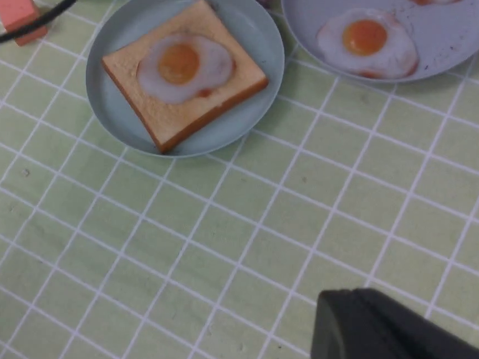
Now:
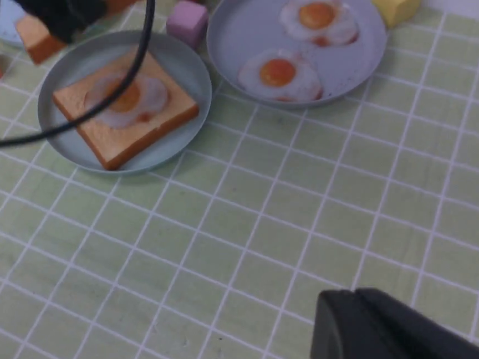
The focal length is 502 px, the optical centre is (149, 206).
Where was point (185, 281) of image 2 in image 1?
[243, 281]
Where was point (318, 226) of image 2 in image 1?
[399, 229]
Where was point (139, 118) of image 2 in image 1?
[198, 93]
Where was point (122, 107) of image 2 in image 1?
[179, 78]
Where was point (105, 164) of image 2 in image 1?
[159, 146]
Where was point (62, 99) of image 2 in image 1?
[112, 66]
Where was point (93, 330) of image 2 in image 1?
[145, 326]
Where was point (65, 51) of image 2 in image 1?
[116, 3]
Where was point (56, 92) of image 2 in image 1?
[105, 58]
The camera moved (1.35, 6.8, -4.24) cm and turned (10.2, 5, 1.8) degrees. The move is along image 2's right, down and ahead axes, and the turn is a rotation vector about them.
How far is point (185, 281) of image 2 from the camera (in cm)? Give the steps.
Same point in image 1: (243, 281)
Lens distortion: small
Without the rotation = (243, 281) rotated by (-10.2, -5, -1.8) degrees = (205, 372)
Disparity in y = 372 - 281 = 91 px
Pixels from centre = 372 - 206 = 166 px
Depth = (focal length * move down - pixels from centre * move ahead) / disparity = (502 * 6.8 - 166 * (-4.24)) / 91 = (3413.6 - (-703.84)) / 91 = 4117.44 / 91 = 45.2 cm
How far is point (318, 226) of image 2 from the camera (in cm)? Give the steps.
Same point in image 1: (399, 229)
Lens distortion: small
Without the rotation = (399, 229) rotated by (-10.2, -5, -1.8) degrees = (353, 310)
Disparity in y = 310 - 226 = 84 px
Pixels from centre = 310 - 206 = 104 px
Depth = (focal length * move down - pixels from centre * move ahead) / disparity = (502 * 6.8 - 104 * (-4.24)) / 84 = (3413.6 - (-440.96)) / 84 = 3854.56 / 84 = 45.9 cm
